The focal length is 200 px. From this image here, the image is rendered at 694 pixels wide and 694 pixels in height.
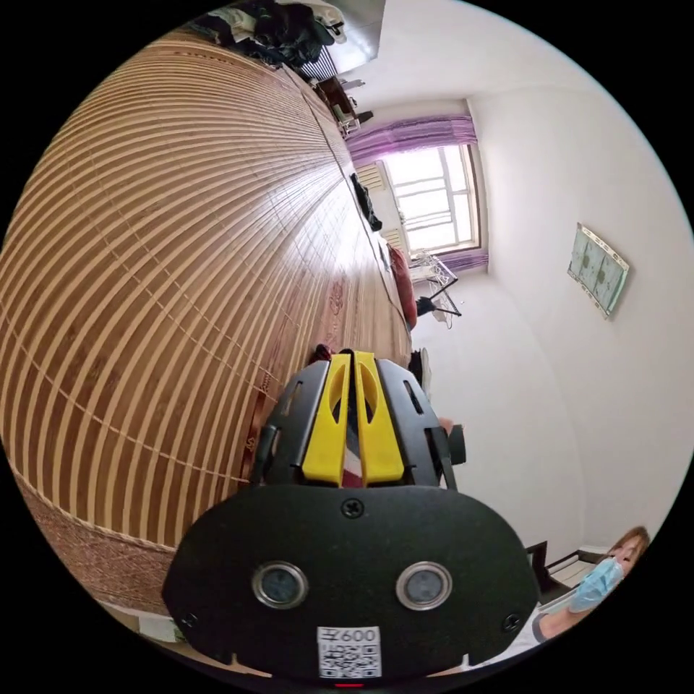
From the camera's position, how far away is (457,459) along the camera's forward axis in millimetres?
2434

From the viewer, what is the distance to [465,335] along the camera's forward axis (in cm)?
423.0

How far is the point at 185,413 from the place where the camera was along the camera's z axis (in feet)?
0.416

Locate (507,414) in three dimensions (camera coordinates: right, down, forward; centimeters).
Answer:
(291.5, 111.9, 296.2)

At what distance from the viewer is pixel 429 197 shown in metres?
3.998

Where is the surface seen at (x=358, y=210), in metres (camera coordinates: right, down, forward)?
(0.061, -0.860, 1.056)

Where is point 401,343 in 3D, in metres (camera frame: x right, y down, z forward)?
(0.368, -0.068, 1.391)

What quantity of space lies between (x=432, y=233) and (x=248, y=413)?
620.2 centimetres

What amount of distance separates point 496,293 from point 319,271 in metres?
5.819

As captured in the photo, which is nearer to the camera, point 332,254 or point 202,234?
point 202,234

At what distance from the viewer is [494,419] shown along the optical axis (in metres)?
3.042

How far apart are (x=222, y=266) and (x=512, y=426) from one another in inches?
168.26

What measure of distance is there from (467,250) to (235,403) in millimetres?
6458

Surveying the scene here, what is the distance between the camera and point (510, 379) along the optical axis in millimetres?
3259

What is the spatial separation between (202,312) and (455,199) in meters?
6.085

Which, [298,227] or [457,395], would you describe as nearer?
[298,227]

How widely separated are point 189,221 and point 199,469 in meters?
0.229

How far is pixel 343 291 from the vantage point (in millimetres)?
545

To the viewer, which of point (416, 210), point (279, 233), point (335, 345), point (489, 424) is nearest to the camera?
point (279, 233)

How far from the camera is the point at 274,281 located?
269 millimetres

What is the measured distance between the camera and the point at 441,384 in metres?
3.913

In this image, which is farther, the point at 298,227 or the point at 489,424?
the point at 489,424

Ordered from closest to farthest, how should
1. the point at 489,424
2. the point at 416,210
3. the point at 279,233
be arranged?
the point at 279,233 < the point at 489,424 < the point at 416,210
